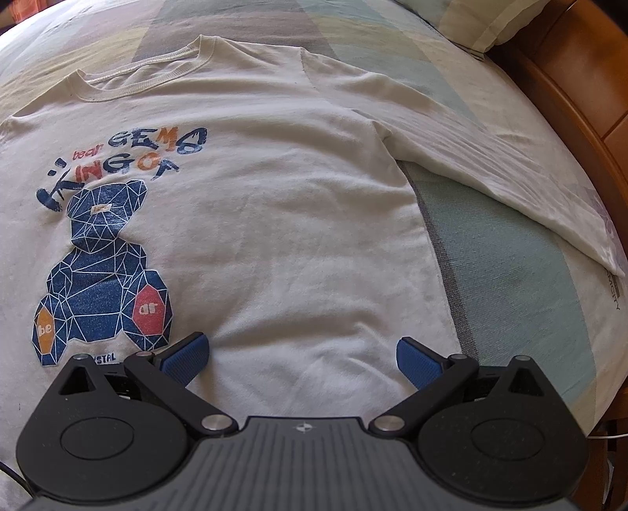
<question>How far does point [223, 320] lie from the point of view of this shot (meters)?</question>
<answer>0.148 meters from the camera.</answer>
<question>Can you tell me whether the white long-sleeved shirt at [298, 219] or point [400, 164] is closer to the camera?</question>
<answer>The white long-sleeved shirt at [298, 219] is closer to the camera.</answer>
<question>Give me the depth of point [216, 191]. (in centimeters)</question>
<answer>Estimated at 17.5 centimeters.</answer>
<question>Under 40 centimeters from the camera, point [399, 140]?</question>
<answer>Yes.</answer>
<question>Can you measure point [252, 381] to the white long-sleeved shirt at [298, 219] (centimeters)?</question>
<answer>Somewhere around 9.7 centimeters.</answer>
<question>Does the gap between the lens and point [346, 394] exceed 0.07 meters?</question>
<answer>Yes.</answer>
